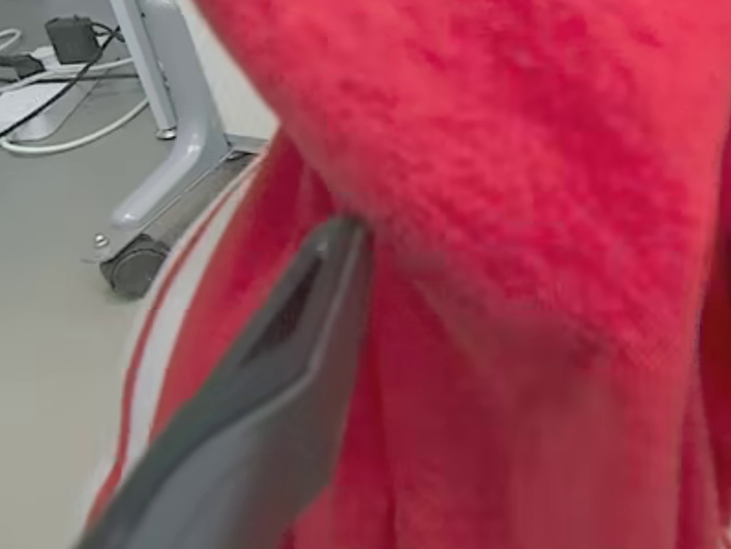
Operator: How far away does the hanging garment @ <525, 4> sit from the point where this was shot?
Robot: The depth of the hanging garment @ <525, 4> is 8.0 cm.
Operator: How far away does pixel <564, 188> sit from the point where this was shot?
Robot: The depth of pixel <564, 188> is 8.2 cm.
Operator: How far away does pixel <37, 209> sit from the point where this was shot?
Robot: The depth of pixel <37, 209> is 111.9 cm.
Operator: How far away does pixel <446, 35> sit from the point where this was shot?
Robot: The depth of pixel <446, 35> is 8.4 cm.
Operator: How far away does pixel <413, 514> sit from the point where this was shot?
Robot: The depth of pixel <413, 514> is 11.2 cm.
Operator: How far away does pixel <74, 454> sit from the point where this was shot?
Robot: The depth of pixel <74, 454> is 81.0 cm.
